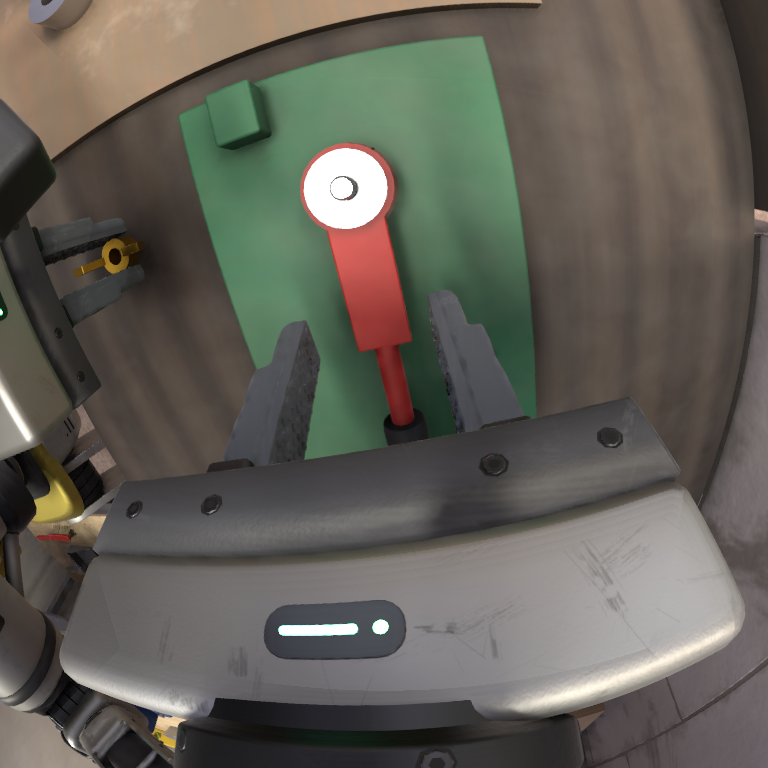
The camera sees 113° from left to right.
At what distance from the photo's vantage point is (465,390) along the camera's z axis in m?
0.095

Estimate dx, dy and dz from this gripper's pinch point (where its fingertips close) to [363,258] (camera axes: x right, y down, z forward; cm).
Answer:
(-0.4, -3.3, 1.3)

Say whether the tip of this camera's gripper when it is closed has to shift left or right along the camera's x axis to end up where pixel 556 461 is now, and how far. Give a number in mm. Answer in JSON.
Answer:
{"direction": "right", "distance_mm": 32}

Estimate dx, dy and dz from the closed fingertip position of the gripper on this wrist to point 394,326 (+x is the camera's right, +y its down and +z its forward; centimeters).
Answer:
(1.0, -0.5, 2.8)

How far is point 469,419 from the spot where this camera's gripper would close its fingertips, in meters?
0.075

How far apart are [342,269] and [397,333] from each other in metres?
0.039

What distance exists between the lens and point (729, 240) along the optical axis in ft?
0.651

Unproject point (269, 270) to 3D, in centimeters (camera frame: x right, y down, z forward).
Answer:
(-6.3, -6.3, 20.3)

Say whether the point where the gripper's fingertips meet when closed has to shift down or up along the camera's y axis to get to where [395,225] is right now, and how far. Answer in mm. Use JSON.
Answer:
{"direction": "up", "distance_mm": 61}

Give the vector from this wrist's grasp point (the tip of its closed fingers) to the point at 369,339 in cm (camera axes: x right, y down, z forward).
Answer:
(-0.2, 0.1, 3.1)

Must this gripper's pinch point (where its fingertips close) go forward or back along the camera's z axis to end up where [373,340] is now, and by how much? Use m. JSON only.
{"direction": "forward", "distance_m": 0.031}

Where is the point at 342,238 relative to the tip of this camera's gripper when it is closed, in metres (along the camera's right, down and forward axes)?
(-0.013, -0.041, 0.009)

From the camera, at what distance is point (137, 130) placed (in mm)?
175

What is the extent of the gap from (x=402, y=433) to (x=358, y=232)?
4.00 inches

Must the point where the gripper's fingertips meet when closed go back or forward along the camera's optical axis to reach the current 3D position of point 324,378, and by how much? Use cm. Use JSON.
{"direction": "forward", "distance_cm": 8.3}

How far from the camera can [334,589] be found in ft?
0.156

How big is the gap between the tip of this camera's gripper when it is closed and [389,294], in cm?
2.8

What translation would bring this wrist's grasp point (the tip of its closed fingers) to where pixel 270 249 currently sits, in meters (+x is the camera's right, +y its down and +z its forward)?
(-0.057, -0.051, 0.047)

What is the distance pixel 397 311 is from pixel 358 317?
0.059 feet

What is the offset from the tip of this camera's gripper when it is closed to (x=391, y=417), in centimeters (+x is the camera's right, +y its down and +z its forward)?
(0.9, 4.0, 5.8)
